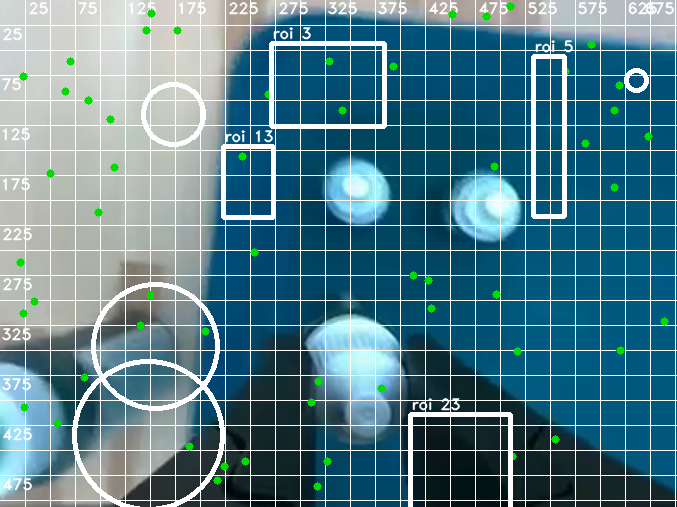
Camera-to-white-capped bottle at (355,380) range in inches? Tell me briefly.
Roughly 3.8 in.
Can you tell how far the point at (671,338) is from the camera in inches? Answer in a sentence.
It's 8.8 in away.
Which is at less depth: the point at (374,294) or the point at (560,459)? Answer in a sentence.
The point at (560,459) sits closer.
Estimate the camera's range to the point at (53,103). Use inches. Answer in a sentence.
That's 9.0 in.
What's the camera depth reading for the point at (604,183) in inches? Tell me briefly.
8.8 in from the camera.
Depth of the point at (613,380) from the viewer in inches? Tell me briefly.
About 8.9 in.
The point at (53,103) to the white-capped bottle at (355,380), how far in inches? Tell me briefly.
Close to 7.2 in.
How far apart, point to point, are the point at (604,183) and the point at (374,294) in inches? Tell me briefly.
Straight line: 3.2 in.
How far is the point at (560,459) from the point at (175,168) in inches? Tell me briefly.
7.3 in
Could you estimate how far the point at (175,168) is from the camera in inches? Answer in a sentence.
The point at (175,168) sits about 9.0 in away.
